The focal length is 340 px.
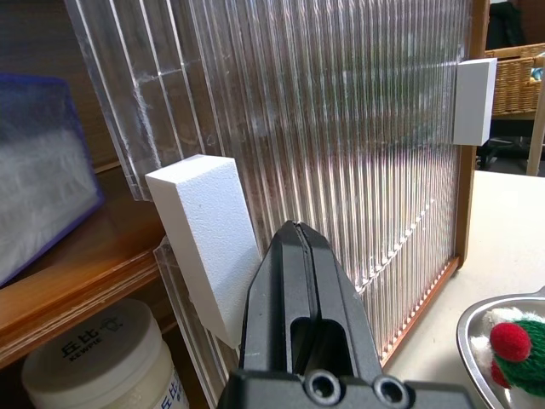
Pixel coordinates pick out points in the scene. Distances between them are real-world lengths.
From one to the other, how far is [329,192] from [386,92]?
2.39 inches

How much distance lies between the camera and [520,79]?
2.704 feet

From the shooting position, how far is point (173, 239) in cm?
8.5

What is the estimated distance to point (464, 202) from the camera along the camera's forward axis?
10.99 inches

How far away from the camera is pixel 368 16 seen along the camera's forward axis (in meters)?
0.144

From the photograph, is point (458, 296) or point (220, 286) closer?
point (220, 286)

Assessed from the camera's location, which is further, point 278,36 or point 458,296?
point 458,296

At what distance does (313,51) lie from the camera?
0.389 feet

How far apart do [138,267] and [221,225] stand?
0.041 meters

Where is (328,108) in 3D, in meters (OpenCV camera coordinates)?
(0.022, -0.037, 0.128)

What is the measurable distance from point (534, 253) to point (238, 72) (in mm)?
348

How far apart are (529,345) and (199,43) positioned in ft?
0.695

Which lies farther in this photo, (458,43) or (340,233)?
(458,43)

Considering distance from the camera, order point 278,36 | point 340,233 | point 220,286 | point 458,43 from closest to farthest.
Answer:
1. point 220,286
2. point 278,36
3. point 340,233
4. point 458,43

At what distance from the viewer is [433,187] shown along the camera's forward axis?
0.731ft

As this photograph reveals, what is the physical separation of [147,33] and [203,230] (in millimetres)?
50

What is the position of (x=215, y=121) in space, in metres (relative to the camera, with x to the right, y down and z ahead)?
(-0.016, -0.025, 0.097)

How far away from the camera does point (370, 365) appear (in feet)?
0.205

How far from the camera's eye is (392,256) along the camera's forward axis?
19.1 centimetres

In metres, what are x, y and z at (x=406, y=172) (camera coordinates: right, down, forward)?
(0.075, -0.019, 0.187)

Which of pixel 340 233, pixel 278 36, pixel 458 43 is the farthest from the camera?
pixel 458 43

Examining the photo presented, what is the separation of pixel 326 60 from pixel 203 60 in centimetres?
5.2

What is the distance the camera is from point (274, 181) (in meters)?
0.116
